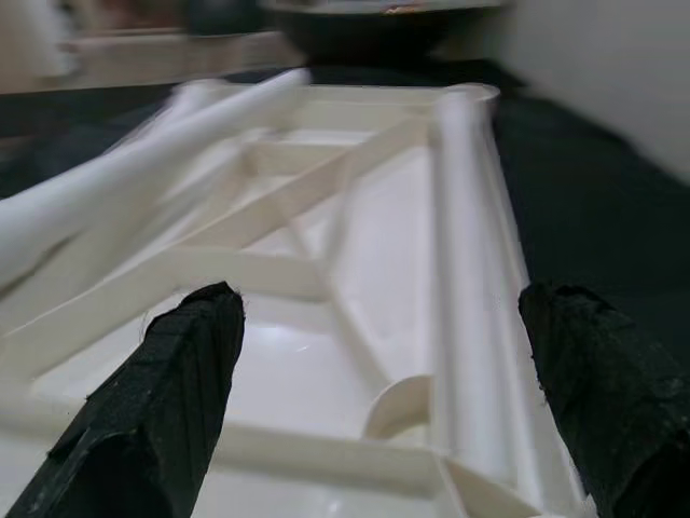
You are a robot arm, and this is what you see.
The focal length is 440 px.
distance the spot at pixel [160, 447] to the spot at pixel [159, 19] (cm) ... 103
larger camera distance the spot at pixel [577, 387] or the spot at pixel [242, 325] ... spot at pixel [242, 325]
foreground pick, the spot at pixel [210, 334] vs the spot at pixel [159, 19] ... spot at pixel [210, 334]
